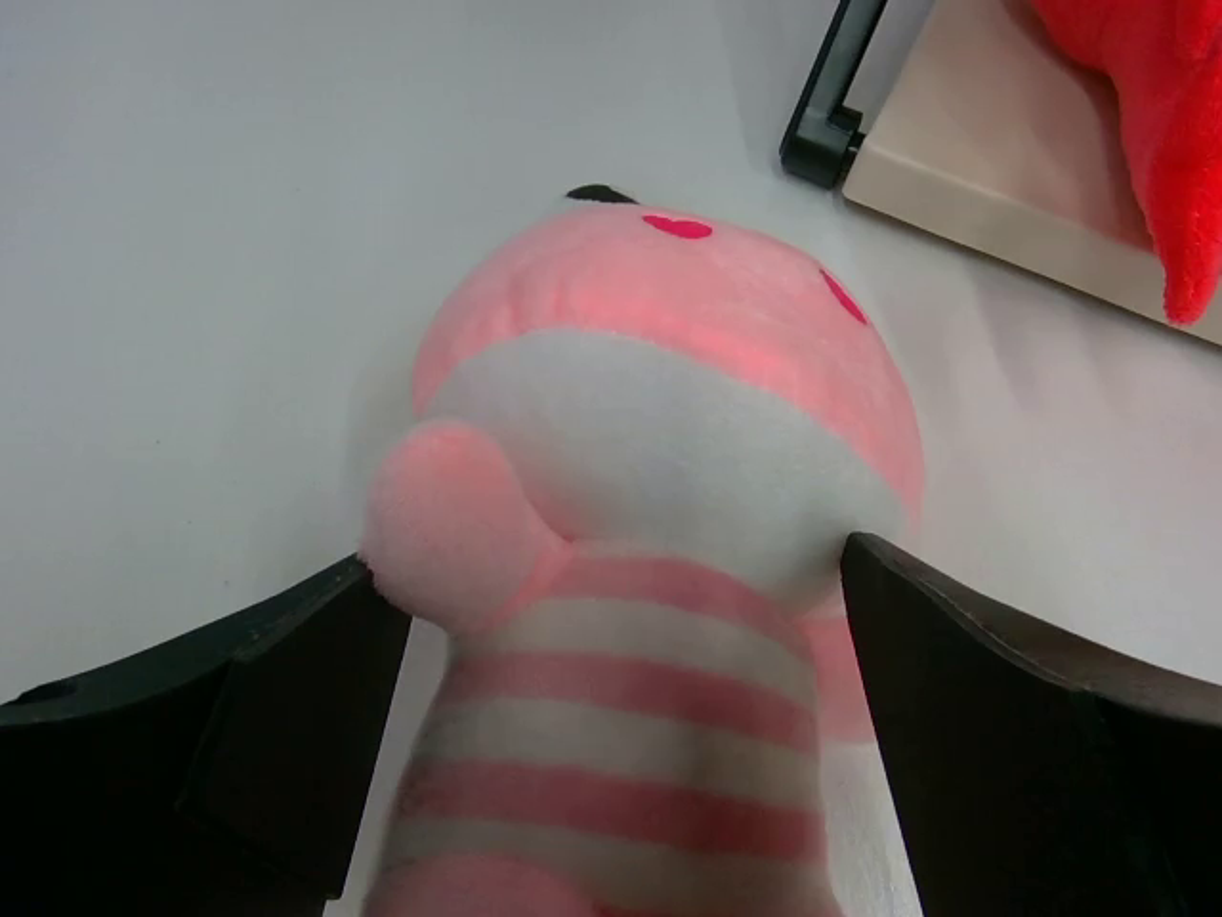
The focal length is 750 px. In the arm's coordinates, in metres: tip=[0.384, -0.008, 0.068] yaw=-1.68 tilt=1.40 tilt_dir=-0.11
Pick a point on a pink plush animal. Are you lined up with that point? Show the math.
Pink plush animal: pixel (663, 411)
Going straight down, the gripper lands at: (625, 555)
Gap right in the picture ≈ 0.006 m
Gap up in the picture ≈ 0.017 m
Picture right, in the arm's axes = (cos(yaw), sin(yaw)) = (cos(-1.68), sin(-1.68)) = (-0.109, -0.994)
Picture up, in the arm's axes = (-sin(yaw), cos(yaw)) = (0.994, -0.109)
Move = gap right · picture right + gap up · picture up = 0.006 · (-0.109, -0.994) + 0.017 · (0.994, -0.109) = (0.016, -0.008) m
Target = tip + move = (0.384, -0.008) + (0.016, -0.008) = (0.400, -0.016) m
Distance to move = √(0.016² + (-0.008)²) = 0.018 m
Lined up (within 0.02 m)? 0.018 < 0.02, so yes
